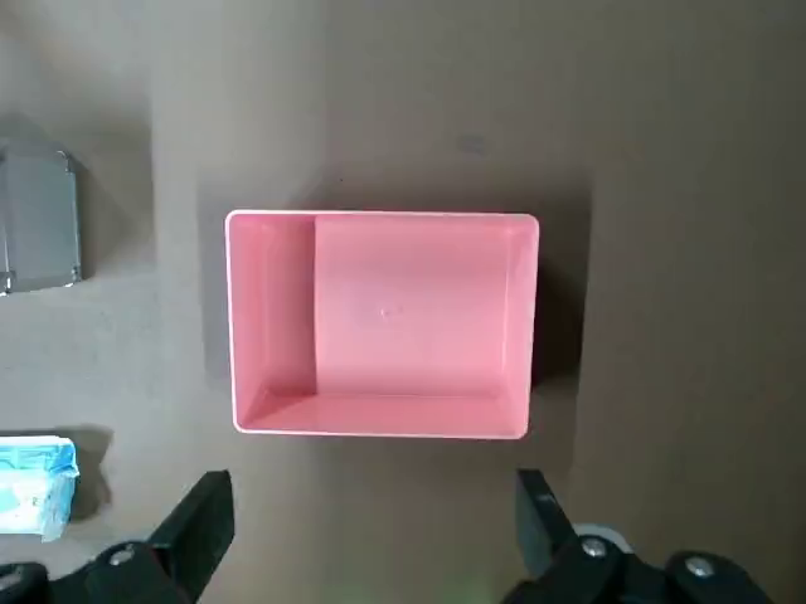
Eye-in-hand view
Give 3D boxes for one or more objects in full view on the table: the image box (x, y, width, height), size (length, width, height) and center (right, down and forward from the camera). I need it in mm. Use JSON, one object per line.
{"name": "pink plastic bin", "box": [225, 210, 314, 229], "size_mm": [322, 241, 97], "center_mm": [-21, 19, 564]}

